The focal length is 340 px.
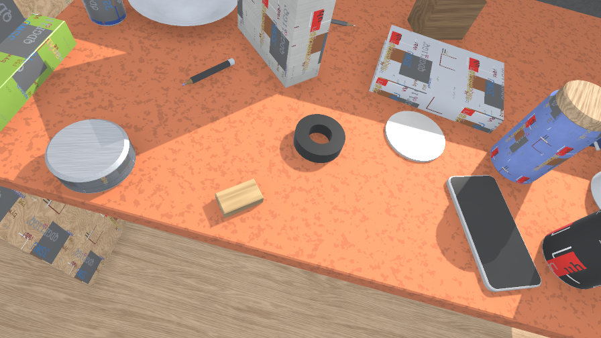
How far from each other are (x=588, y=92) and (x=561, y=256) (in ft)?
0.628

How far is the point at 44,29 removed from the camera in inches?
17.55

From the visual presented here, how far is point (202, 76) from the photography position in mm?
486

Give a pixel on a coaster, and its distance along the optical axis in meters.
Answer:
(414, 136), 0.489 meters

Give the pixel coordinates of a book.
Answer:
(441, 79)

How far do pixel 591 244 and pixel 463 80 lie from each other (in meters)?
0.282

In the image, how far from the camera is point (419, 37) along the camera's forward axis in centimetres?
56.5

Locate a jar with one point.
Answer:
(550, 133)

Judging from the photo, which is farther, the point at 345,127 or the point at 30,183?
the point at 345,127

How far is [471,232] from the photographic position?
41.6cm

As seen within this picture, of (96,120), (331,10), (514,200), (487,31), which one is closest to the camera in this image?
(96,120)

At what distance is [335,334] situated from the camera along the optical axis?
1.092m

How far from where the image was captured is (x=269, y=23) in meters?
0.465

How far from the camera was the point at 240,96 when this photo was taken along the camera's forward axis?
0.486m

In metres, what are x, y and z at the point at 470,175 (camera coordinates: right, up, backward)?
(0.240, -0.009, -0.472)

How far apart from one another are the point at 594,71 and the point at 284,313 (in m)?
1.015

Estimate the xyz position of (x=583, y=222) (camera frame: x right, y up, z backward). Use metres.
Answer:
(0.319, -0.061, -0.378)

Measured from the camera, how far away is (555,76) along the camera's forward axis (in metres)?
0.617

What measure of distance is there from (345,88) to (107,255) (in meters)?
1.002

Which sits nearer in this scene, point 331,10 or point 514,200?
point 331,10

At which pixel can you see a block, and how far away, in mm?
[239,198], 389 mm
